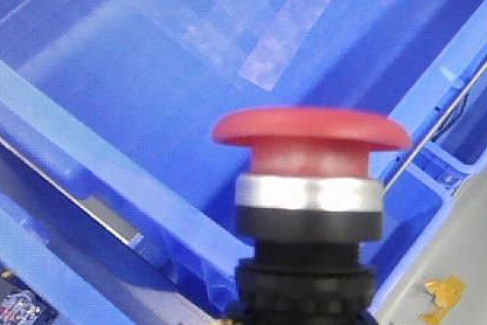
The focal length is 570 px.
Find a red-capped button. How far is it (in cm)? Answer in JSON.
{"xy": [294, 142], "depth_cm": 10.7}
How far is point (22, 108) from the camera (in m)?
0.250
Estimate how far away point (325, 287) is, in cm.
10.7
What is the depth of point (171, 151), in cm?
43.3
